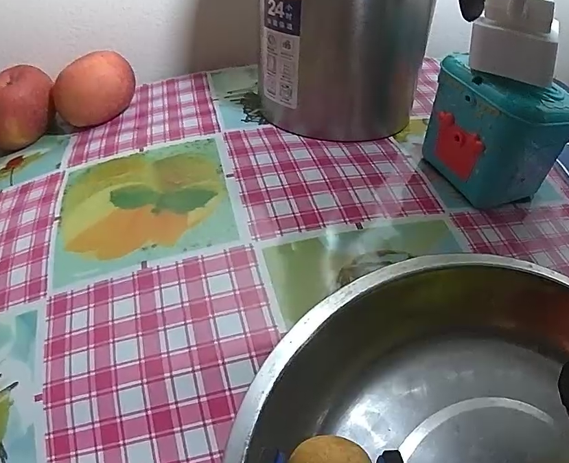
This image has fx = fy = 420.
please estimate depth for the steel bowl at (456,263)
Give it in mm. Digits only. 183
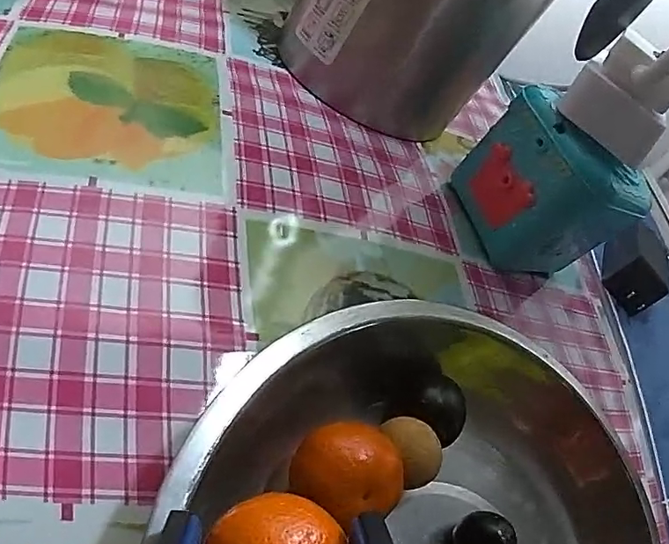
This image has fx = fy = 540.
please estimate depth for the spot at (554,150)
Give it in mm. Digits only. 250
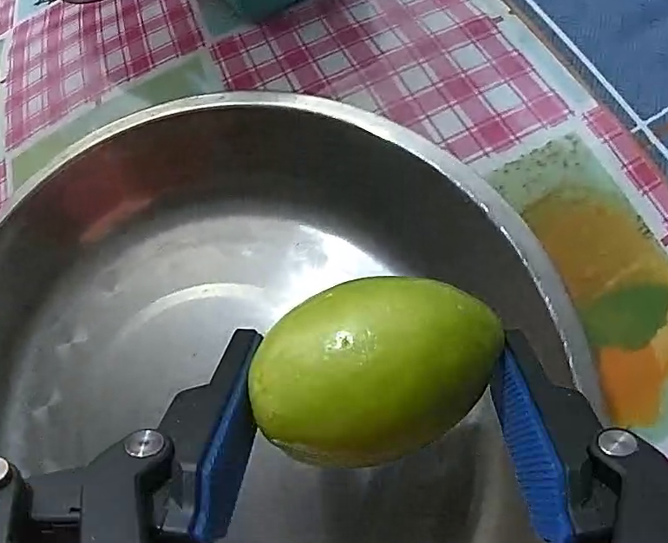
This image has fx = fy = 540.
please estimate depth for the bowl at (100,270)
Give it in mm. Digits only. 200
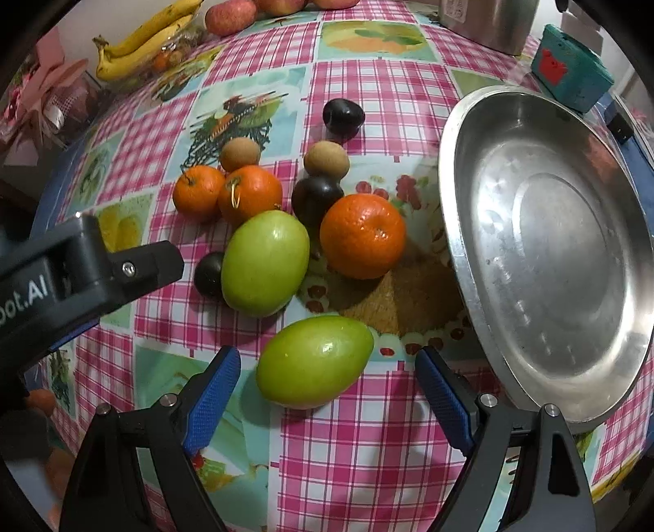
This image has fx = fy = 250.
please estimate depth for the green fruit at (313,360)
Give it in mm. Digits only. 94
